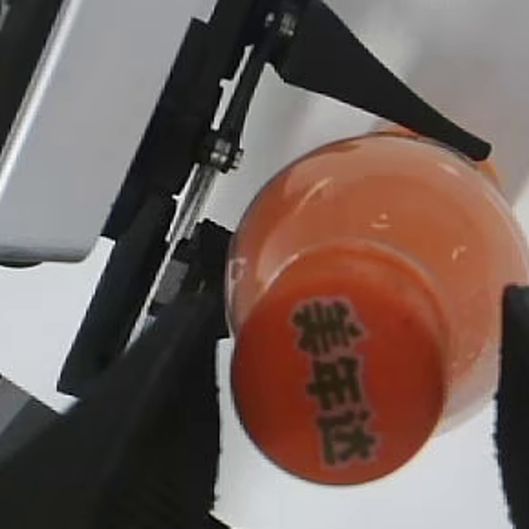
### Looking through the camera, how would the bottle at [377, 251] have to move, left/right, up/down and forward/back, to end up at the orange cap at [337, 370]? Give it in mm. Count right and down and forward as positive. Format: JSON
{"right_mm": -6, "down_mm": 15, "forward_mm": -10}

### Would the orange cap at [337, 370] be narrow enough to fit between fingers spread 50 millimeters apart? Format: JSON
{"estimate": true}

